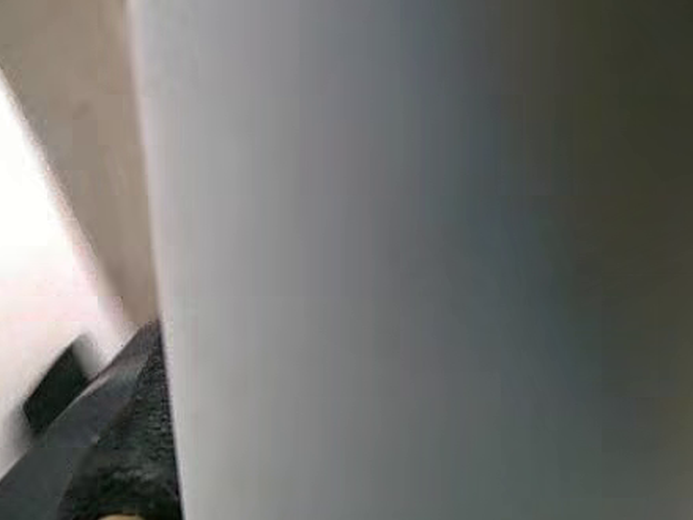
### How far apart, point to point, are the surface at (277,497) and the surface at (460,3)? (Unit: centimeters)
Best guess: 4.4 cm.

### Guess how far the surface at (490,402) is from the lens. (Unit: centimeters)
5.1 cm.

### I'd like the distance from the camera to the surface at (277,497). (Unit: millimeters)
58 mm.

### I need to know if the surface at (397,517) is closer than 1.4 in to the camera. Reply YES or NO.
NO

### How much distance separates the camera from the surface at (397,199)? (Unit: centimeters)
The depth is 4.7 cm.

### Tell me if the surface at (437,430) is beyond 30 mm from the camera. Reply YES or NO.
YES

